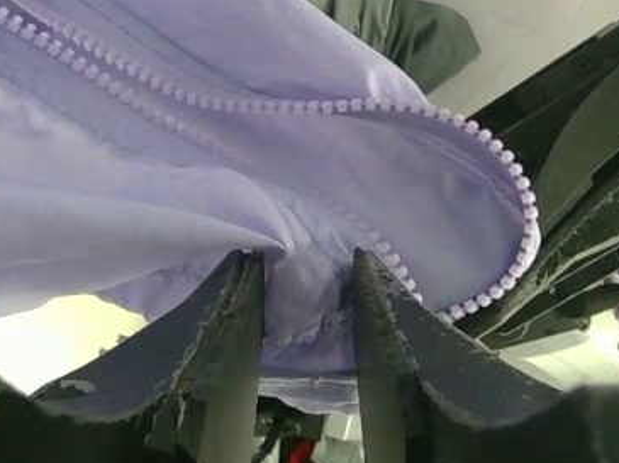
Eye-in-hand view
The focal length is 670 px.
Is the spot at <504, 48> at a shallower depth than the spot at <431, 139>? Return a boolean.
False
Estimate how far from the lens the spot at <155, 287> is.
154 millimetres
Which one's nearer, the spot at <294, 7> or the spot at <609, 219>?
The spot at <294, 7>
